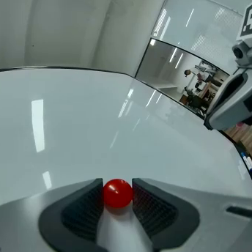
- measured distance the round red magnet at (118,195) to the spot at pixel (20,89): 280 millimeters.
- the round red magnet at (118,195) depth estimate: 95 millimeters.
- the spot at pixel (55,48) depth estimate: 1571 millimeters.
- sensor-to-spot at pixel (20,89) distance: 177 millimeters.
